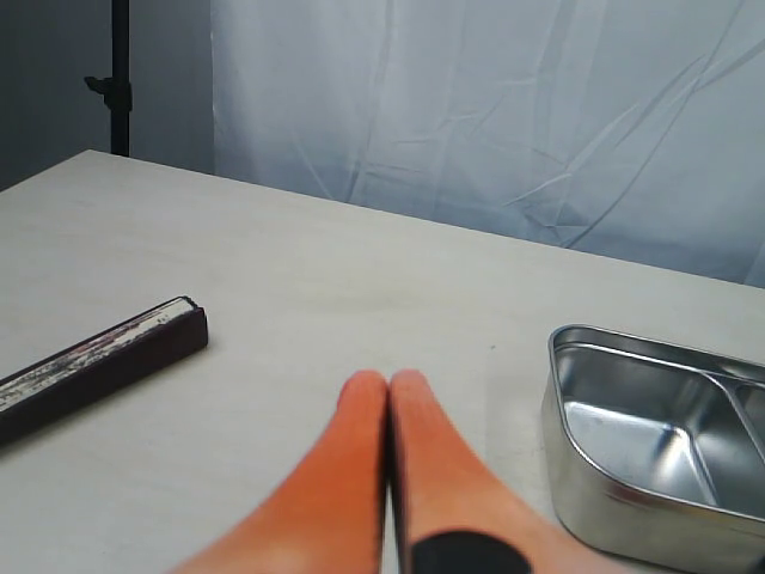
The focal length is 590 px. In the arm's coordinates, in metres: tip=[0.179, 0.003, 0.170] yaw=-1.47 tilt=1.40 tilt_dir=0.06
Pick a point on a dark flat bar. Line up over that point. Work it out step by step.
Dark flat bar: pixel (96, 365)
Spot straight below the gripper: below the picture
Gap right in the picture ≈ -0.141 m
Gap up in the picture ≈ 0.196 m
Picture right, in the arm's axes = (cos(yaw), sin(yaw)) = (cos(-1.47), sin(-1.47)) = (0.101, -0.995)
Picture up, in the arm's axes = (-sin(yaw), cos(yaw)) = (0.995, 0.101)
Move = gap right * picture right + gap up * picture up = -0.141 * (0.101, -0.995) + 0.196 * (0.995, 0.101) = (0.181, 0.160) m
Goal = tip + move = (0.179, 0.003) + (0.181, 0.160) = (0.360, 0.163) m
Distance to move = sqrt(0.181^2 + 0.160^2) = 0.242 m
Lined up before moving (within 0.02 m)? 0.242 >= 0.02, so no
